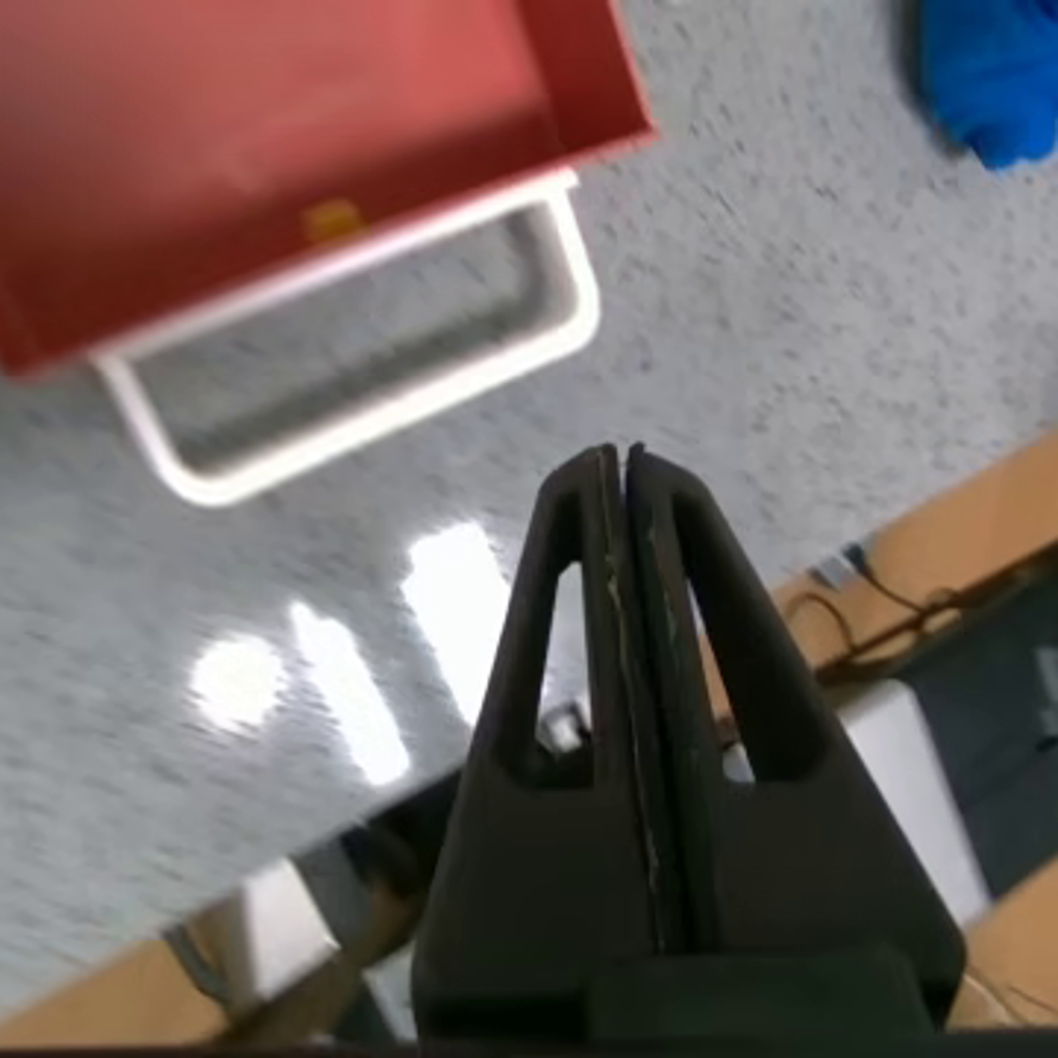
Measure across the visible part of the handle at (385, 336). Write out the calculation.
Physical size: about 14.8 cm
Endpoints: (136, 437), (586, 256)
Size in pixels = sqrt((586 - 136)^2 + (437 - 256)^2) = 485 px
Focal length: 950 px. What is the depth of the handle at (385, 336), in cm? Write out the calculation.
Distance from the camera = focal length * physical size / size in pixels = 950 * 14.8 / 485 = 29.0 cm
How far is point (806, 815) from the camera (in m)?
0.08
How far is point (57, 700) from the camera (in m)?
0.30
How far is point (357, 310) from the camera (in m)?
0.32
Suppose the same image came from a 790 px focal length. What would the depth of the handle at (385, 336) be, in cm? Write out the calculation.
Distance from the camera = focal length * physical size / size in pixels = 790 * 14.8 / 485 = 24.1 cm
